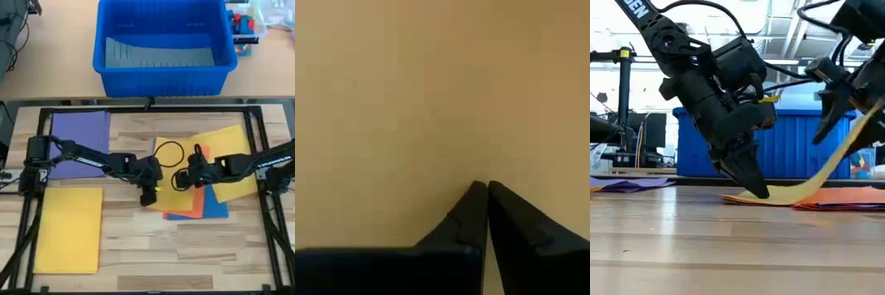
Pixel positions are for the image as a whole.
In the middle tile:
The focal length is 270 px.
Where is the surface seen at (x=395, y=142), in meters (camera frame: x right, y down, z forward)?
(-0.019, -0.002, 0.112)

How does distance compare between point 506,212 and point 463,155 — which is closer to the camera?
point 506,212

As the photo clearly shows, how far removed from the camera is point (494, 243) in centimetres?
8.8

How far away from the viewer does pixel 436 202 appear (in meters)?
0.116

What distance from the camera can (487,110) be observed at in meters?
0.117

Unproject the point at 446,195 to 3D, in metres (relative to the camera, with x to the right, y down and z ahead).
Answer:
(0.002, 0.021, 0.117)

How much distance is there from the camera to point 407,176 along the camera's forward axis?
114 mm

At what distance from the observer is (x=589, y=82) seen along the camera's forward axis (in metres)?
0.120

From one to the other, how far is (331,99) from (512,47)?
0.079 m

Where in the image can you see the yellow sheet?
(446, 97)

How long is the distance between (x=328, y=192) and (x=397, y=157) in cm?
2.9

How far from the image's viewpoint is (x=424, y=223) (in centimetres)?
11.5

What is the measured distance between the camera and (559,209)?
0.383 feet

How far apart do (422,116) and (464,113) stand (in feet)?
0.061

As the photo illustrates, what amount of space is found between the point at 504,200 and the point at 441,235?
0.096 ft

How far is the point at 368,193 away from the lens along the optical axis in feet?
0.364

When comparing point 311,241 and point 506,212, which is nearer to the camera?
point 506,212
